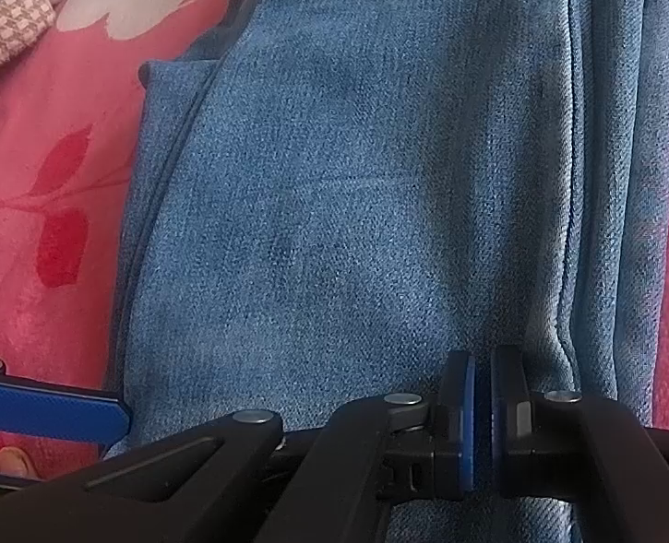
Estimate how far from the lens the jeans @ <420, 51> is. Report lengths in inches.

8.5 inches

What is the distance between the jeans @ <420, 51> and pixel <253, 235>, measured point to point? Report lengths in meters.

0.081 meters

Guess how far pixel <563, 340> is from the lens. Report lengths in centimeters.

14.3 centimeters

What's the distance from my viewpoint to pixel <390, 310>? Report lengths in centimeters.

17.6 centimeters

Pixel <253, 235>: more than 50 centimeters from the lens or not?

no

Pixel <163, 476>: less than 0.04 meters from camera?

no

